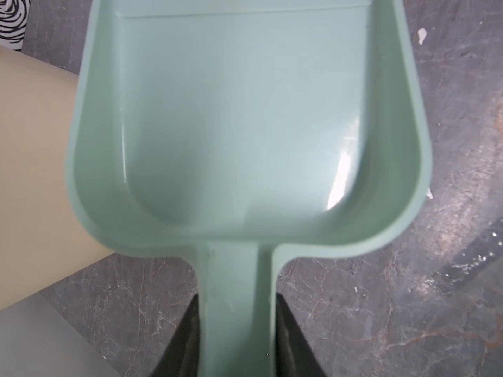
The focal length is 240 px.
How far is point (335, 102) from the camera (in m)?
0.115
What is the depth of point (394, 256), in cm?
20.2
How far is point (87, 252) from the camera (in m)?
0.228
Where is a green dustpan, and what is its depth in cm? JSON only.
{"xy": [249, 153], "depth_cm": 11.6}
